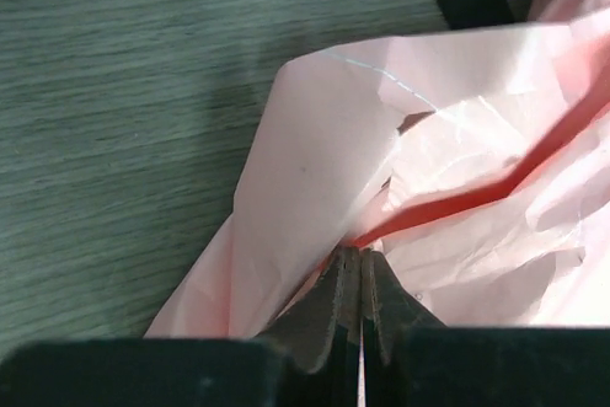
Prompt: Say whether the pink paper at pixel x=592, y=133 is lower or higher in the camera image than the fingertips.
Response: higher

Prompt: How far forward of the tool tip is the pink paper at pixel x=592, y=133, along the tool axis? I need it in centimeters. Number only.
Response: 2.2

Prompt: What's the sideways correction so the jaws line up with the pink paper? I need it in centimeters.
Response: 6.8 right

